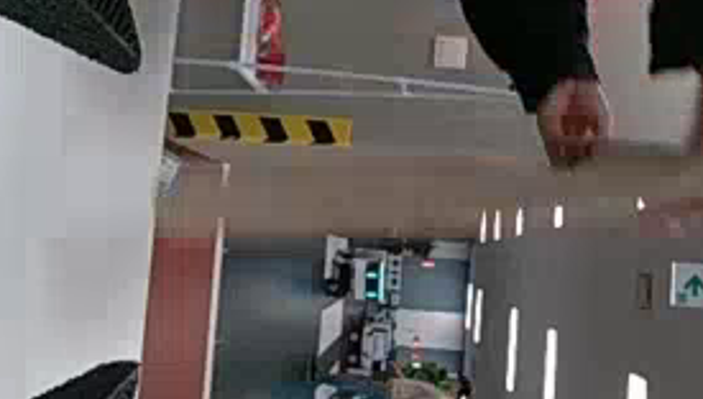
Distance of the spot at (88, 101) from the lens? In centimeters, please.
46 cm
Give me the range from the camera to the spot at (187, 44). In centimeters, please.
220 cm
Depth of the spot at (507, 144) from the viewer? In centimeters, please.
204 cm
